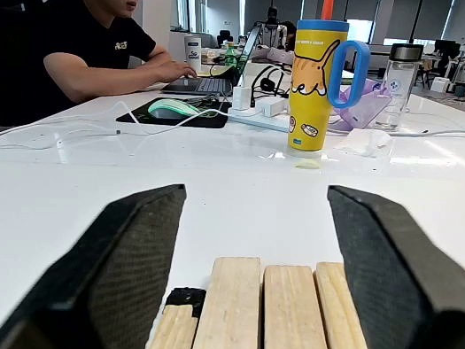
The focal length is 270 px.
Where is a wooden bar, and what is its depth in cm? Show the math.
Pixel: (294, 334)
Edge pixels: (265, 316), (320, 316)
Size in the image = 320 - 265 = 55 px
Real size: about 3.3 cm
Distance from the camera = focal length * real size / size in the image = 270 * 3.3 / 55 = 16.2 cm
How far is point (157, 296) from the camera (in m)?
0.08
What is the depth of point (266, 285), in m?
0.18
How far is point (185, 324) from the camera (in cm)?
15.9
